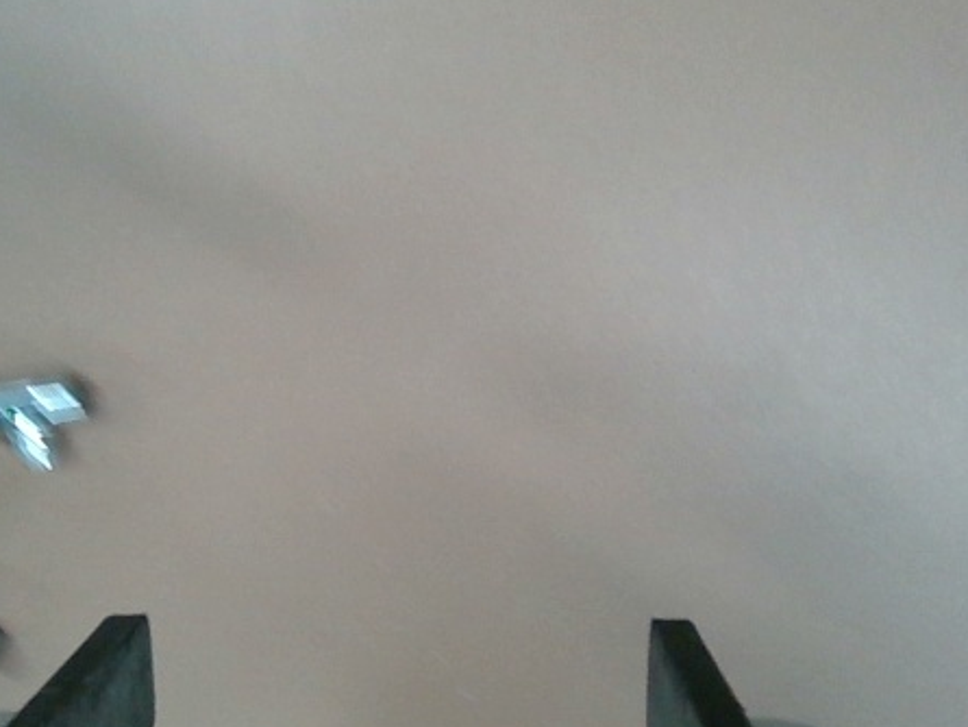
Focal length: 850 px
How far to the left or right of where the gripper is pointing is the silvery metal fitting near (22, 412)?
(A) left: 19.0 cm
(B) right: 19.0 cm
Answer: (A)
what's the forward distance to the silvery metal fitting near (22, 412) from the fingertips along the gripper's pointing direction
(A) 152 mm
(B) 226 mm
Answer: (B)
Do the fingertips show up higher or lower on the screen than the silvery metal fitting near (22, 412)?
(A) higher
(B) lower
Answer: (B)
